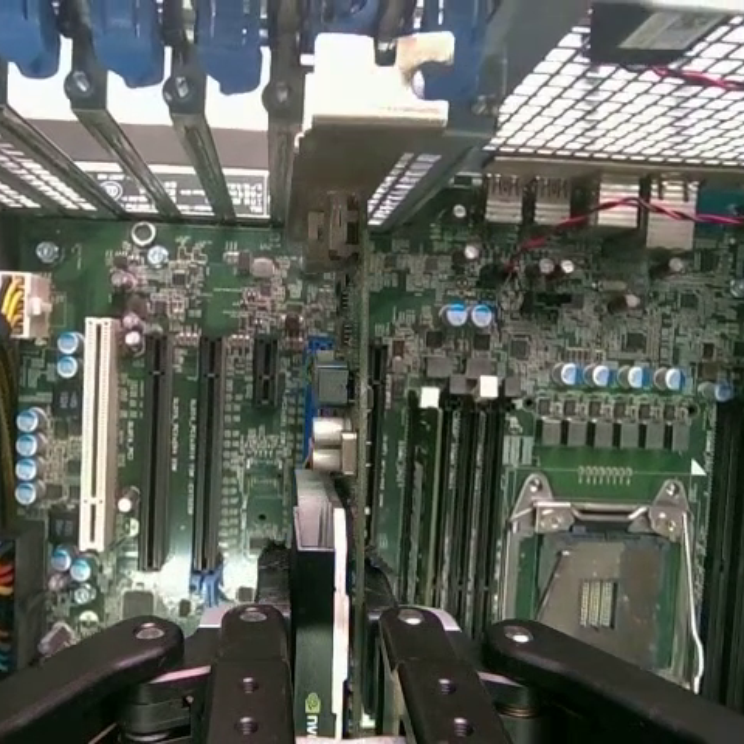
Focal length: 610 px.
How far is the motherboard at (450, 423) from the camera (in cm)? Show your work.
Actual span ≈ 27.5 cm
Edges: (20, 390), (714, 444)
Apparent span = √((714 − 20)² + (444 − 390)²) = 696 px
Depth = focal length × actual span ÷ apparent span = 610 × 27.5 ÷ 696 = 24.1 cm
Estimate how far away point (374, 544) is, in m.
0.239
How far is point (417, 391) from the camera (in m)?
0.221
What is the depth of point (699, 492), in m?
0.243
